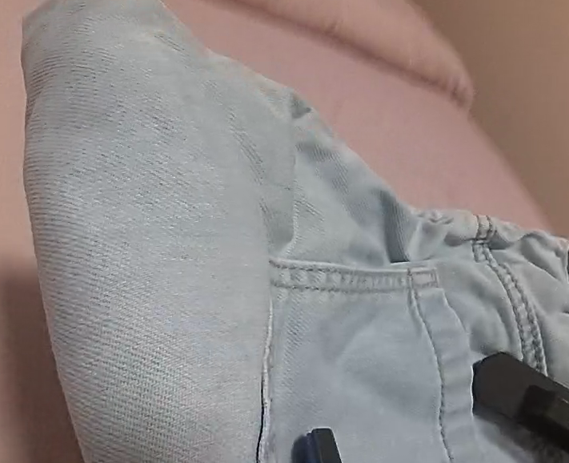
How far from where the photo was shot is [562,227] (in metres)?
0.973

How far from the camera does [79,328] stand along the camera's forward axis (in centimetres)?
9.1

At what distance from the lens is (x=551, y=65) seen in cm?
99.3

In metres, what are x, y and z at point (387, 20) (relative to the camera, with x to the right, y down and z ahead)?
(0.166, -0.344, 0.740)

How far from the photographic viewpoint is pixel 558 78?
0.978 metres

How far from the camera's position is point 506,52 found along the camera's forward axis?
1.095 m

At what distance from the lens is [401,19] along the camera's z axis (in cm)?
76.0

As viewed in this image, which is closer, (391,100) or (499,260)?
(499,260)

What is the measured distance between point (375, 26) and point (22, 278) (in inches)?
26.49

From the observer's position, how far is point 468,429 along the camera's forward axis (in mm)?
170

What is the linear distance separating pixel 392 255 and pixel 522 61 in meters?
1.104

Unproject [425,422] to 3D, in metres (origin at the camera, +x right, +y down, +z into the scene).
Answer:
(0.052, 0.067, 0.165)

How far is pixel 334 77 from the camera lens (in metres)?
0.613

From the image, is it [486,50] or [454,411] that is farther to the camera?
[486,50]

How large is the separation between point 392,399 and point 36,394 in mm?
147

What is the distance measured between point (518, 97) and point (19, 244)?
3.734 ft

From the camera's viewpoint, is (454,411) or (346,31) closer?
(454,411)

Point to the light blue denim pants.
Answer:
(173, 264)
